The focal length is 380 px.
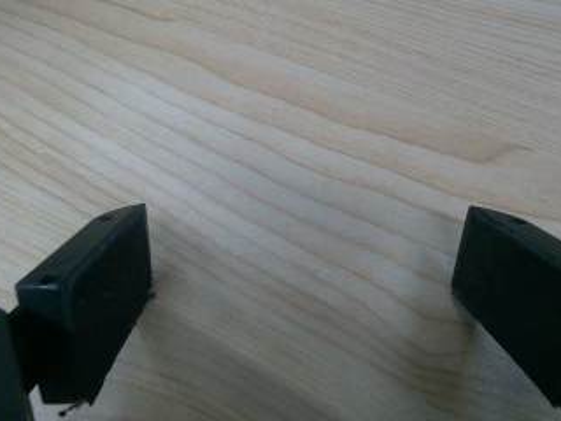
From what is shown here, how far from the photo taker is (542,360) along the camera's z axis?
6.9 centimetres

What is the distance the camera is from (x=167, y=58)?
0.14 meters

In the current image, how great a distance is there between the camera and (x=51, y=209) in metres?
0.11

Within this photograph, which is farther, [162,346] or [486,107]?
[486,107]

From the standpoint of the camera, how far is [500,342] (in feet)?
0.26

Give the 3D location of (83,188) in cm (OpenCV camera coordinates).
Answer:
(-6.2, -0.7, 11.7)

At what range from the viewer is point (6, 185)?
11.7 centimetres

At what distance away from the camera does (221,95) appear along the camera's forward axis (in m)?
0.13

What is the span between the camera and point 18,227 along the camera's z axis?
112mm

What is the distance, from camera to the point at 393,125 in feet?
0.42

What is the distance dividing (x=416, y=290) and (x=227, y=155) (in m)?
0.07

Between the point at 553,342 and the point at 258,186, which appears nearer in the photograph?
the point at 553,342

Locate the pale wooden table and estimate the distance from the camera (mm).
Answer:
(288,106), 131 mm

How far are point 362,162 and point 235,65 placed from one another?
0.193 ft

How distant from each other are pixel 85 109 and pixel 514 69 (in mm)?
153

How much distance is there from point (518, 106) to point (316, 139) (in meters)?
0.07

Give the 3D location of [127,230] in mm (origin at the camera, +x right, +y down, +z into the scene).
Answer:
(-32, 4, 78)

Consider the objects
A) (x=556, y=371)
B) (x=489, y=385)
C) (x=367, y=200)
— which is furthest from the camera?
(x=367, y=200)
